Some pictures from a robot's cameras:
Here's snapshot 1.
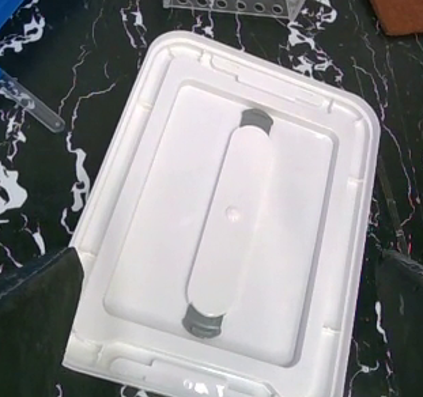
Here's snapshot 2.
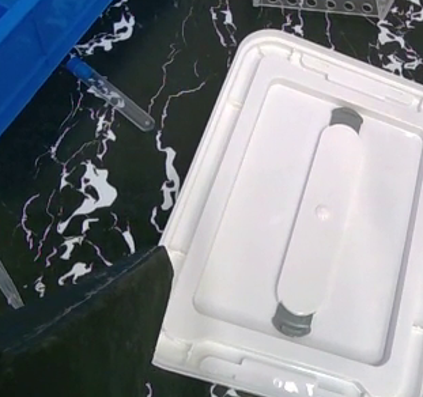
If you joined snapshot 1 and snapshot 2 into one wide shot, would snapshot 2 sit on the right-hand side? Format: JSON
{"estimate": "no"}

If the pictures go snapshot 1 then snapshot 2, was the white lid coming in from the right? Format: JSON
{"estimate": "no"}

